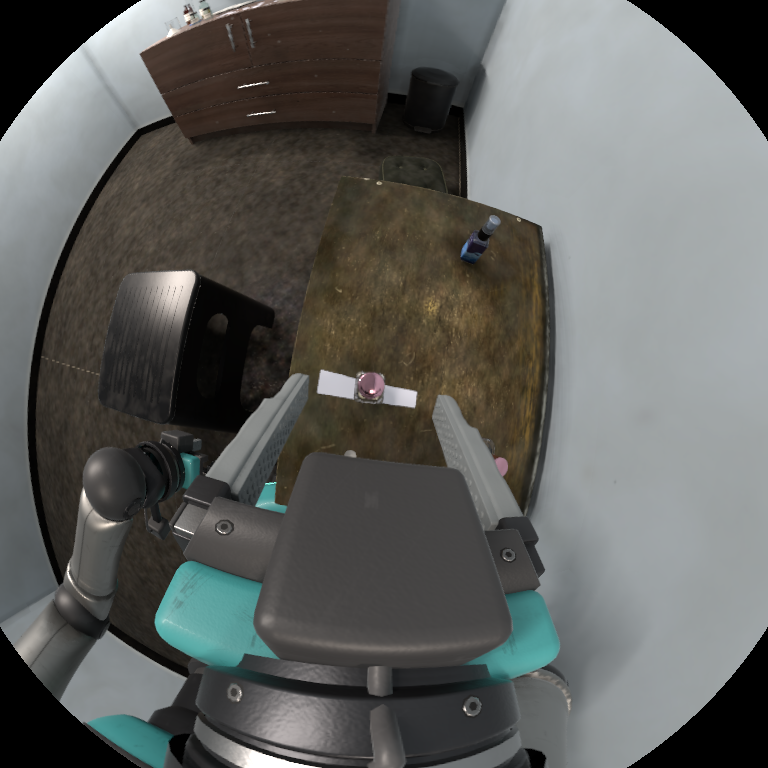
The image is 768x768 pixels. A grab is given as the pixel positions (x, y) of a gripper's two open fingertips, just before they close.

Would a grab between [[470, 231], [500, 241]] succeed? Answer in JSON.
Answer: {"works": true}

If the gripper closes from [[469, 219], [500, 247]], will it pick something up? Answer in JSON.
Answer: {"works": true}

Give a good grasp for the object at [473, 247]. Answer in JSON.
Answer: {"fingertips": [[473, 224], [496, 241]]}

